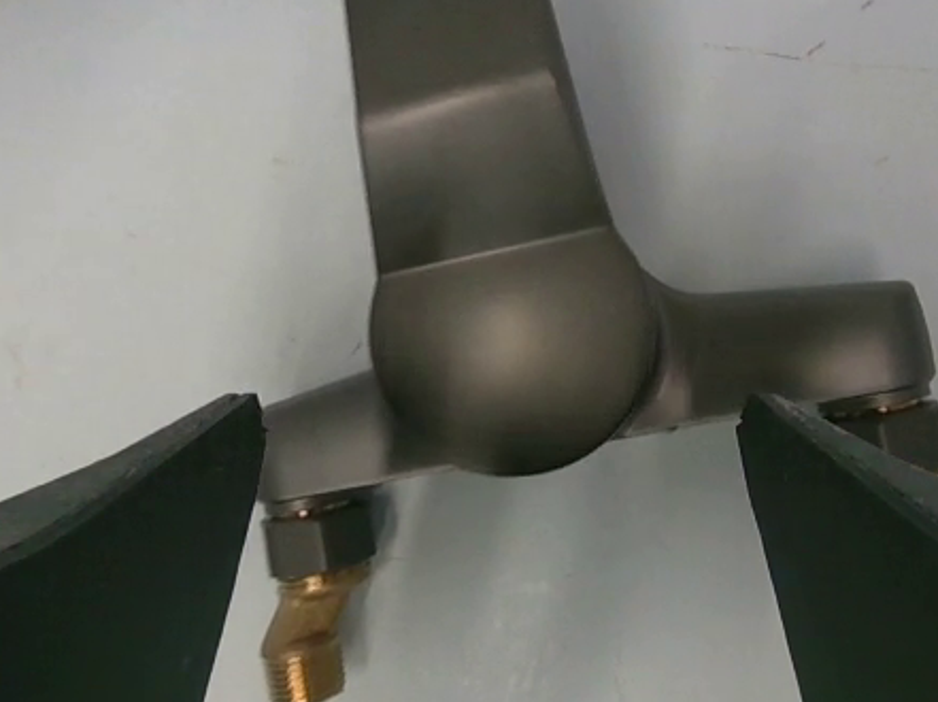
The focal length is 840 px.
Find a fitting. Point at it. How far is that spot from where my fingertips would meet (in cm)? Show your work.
Where the fingertips would meet: at (498, 415), depth: about 14.9 cm
Fitting: at (305, 660), depth: about 21.0 cm
Forward = object depth - fingertip depth = 21.0 - 14.9 = 6.1 cm
Right of the fingertips: about -4.9 cm
Down from the fingertips: about 6.9 cm
Total distance = sqrt(forward^2 + right^2 + down^2) = sqrt(6.1^2 + (-4.9)^2 + 6.9^2) = 10.4 cm
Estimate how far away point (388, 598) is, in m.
0.230
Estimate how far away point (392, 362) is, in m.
0.146
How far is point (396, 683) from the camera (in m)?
0.225
